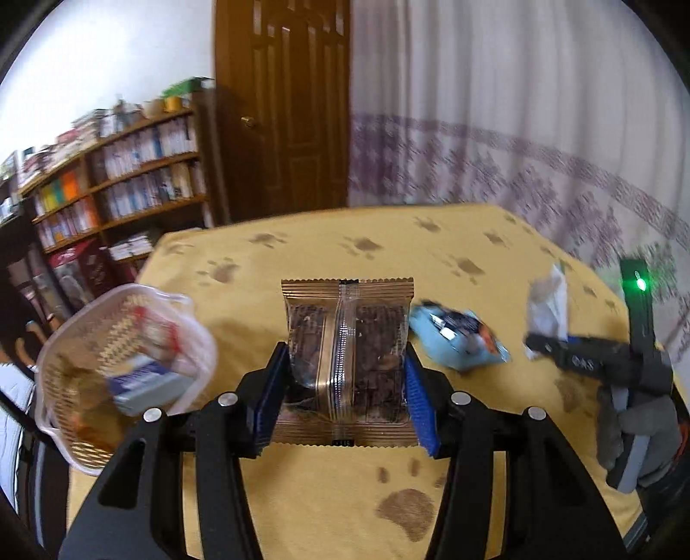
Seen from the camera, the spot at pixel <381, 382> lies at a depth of 102 mm.
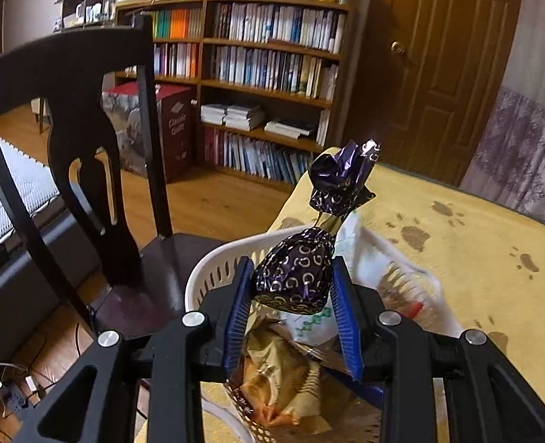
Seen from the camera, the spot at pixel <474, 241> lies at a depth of 336 mm.
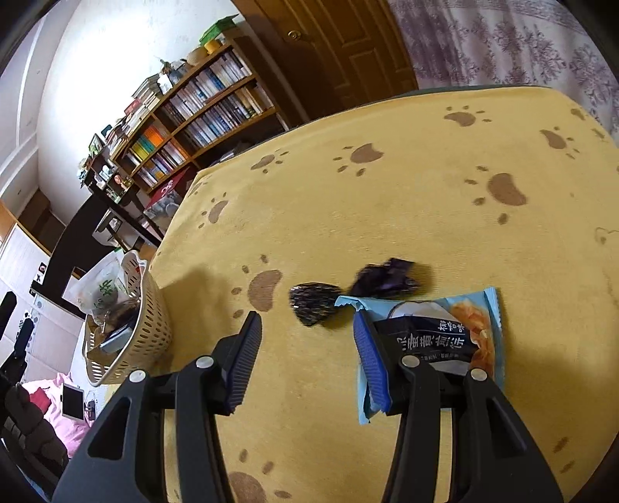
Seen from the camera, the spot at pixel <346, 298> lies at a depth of 144 mm.
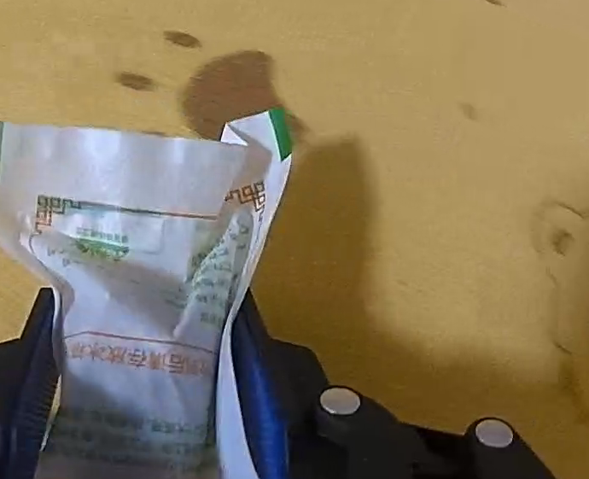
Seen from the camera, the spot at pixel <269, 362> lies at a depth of 92 mm.
